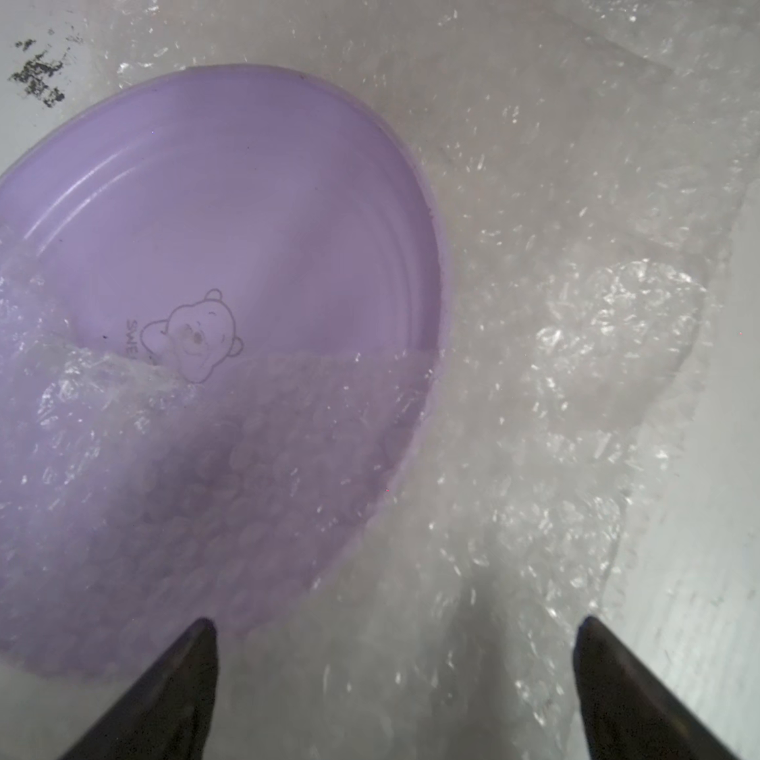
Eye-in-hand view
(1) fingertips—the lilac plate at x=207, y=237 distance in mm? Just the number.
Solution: 160
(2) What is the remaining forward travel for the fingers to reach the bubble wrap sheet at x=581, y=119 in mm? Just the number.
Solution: 134
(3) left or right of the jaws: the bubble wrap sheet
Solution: right
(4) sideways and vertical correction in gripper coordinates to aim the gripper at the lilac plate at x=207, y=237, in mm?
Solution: left: 76, then up: 57
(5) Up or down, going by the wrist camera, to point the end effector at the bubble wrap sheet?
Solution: up
